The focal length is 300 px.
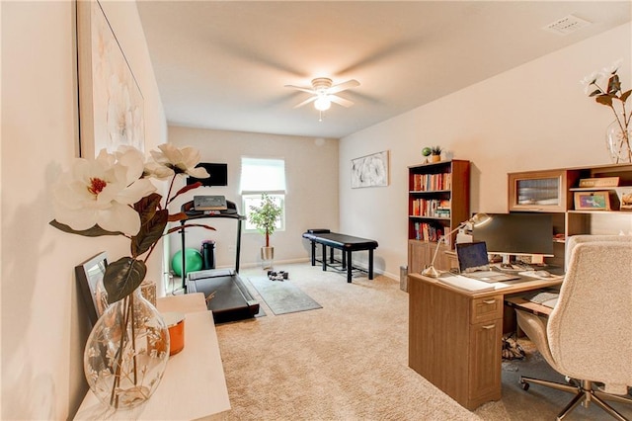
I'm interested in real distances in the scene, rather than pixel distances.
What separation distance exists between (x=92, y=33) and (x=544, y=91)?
357 cm

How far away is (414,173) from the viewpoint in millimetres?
4312

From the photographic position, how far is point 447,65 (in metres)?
3.05

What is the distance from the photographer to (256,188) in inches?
235

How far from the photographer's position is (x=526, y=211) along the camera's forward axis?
2832mm

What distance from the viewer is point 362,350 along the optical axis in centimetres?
265

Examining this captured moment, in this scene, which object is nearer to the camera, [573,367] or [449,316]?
[573,367]

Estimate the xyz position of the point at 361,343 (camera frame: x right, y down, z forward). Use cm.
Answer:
(43, 124, 278)

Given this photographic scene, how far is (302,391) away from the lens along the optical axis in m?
2.09

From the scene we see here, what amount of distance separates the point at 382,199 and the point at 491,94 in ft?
7.58

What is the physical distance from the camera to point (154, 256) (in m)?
2.85

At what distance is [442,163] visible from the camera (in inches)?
148

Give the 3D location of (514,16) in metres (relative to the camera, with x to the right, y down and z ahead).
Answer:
(1.50, -1.46, 2.23)

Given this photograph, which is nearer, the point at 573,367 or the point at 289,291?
the point at 573,367

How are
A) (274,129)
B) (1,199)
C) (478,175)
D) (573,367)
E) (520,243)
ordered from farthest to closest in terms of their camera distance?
(274,129)
(478,175)
(520,243)
(573,367)
(1,199)

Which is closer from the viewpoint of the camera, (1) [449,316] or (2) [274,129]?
(1) [449,316]

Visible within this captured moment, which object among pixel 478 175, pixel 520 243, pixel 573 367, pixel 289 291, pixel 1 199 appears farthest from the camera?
pixel 289 291

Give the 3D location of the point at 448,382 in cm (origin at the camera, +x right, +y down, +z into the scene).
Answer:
(90, 116, 200)

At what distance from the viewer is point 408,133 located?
461cm

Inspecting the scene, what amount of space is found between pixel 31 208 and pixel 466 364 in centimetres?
221

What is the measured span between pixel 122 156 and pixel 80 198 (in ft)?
0.46

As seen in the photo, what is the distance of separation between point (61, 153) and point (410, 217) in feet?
13.4

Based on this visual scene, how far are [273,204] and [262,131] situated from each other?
4.75ft
